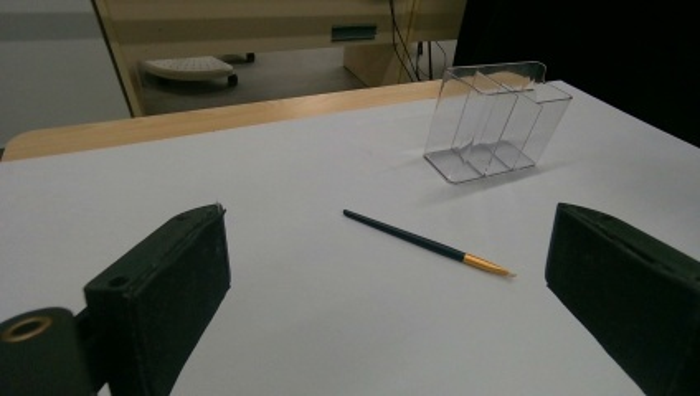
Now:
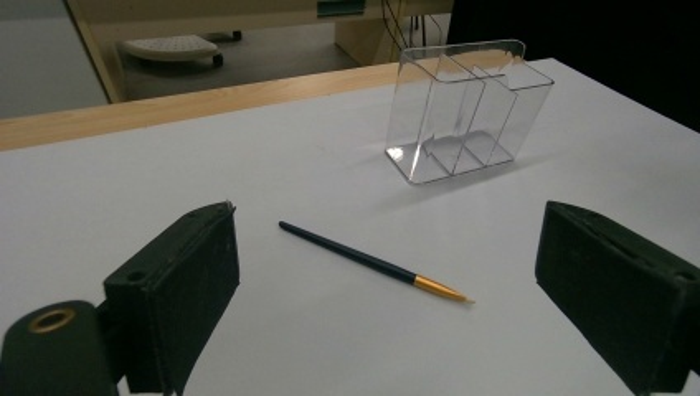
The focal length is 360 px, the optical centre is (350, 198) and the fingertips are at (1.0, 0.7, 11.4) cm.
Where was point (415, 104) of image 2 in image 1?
[452, 115]
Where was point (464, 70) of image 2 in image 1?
[499, 85]
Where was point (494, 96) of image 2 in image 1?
[523, 108]
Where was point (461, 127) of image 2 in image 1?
[494, 136]
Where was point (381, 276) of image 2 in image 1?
[433, 254]
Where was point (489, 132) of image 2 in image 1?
[512, 142]
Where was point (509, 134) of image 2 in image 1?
[532, 143]
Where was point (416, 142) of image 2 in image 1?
[451, 149]
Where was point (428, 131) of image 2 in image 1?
[464, 138]
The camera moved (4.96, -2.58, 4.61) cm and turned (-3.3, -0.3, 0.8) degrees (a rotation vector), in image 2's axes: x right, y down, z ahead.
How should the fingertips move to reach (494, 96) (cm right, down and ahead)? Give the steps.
Same point in image 1: (523, 108)
Lens distortion: small
With the camera's turn undone = (523, 108) rotated by (3.3, 0.3, -0.8) degrees = (527, 83)
Disparity in x = 527 - 494 = 33 px
Pixels from centre = 527 - 350 = 177 px
Depth = (focal length · move right - pixels from centre · move ahead) / disparity = (360 · 4.96 - 177 · 4.61) / 33 = (1785.6 - 815.97) / 33 = 969.63 / 33 = 29.4 cm
Right of the camera = (x - centre x) · depth / focal length = (494 - 350) · 29.4 / 360 = 11.8 cm
Down from the camera = (y - centre y) · depth / focal length = (96 - 198) · 29.4 / 360 = -8.3 cm
Offset = (right, down, depth) - fingertips = (11.8, -8.3, 29.4) - (1.0, 0.7, 11.4) = (10.8, -9.0, 18.0) cm
Between the fingers? no
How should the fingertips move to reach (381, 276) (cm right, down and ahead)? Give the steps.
Same point in image 1: (433, 254)
Lens distortion: small
With the camera's turn undone = (433, 254) rotated by (3.3, 0.3, -0.8) degrees = (435, 232)
Disparity in x = 435 - 381 = 54 px
Pixels from centre = 435 - 350 = 85 px
Depth = (focal length · move right - pixels from centre · move ahead) / disparity = (360 · 4.96 - 85 · 4.61) / 54 = (1785.6 - 391.85) / 54 = 1393.75 / 54 = 25.8 cm
Right of the camera = (x - centre x) · depth / focal length = (381 - 350) · 25.8 / 360 = 2.2 cm
Down from the camera = (y - centre y) · depth / focal length = (276 - 198) · 25.8 / 360 = 5.6 cm
Offset = (right, down, depth) - fingertips = (2.2, 5.6, 25.8) - (1.0, 0.7, 11.4) = (1.2, 4.9, 14.4) cm
Between the fingers? no
